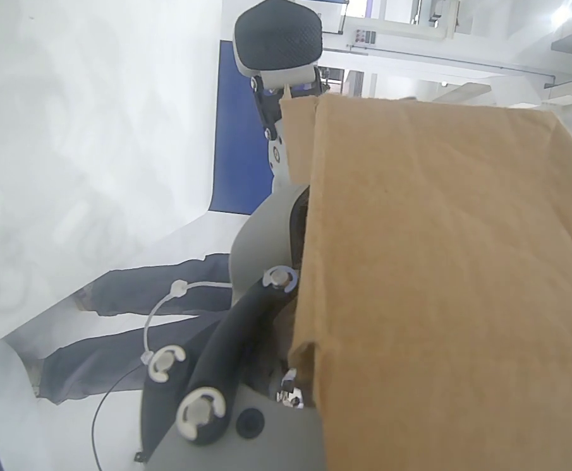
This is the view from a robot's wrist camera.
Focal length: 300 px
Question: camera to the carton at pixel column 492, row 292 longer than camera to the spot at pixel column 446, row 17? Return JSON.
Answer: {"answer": false}

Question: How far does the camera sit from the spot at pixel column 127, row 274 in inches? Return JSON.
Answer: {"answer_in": 47.2}

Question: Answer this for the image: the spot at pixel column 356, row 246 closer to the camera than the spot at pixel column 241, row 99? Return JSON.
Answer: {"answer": true}

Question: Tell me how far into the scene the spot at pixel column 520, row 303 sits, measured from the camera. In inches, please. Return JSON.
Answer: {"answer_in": 2.3}

